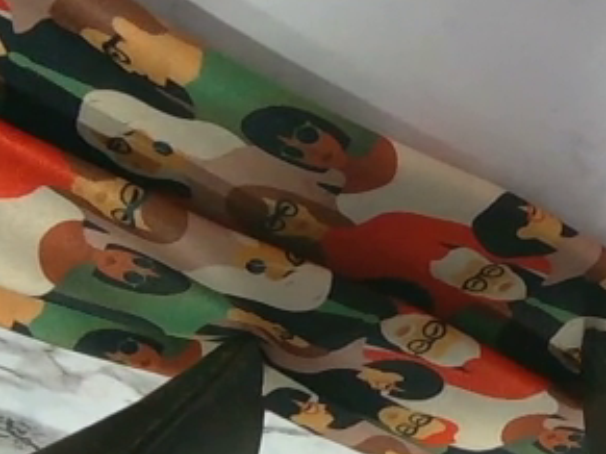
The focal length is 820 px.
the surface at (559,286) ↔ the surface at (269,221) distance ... 51 millimetres
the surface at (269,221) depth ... 130 millimetres
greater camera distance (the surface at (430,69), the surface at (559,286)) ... The surface at (559,286)
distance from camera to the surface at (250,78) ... 116 millimetres
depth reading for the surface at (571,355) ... 147 millimetres
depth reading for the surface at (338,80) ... 118 millimetres
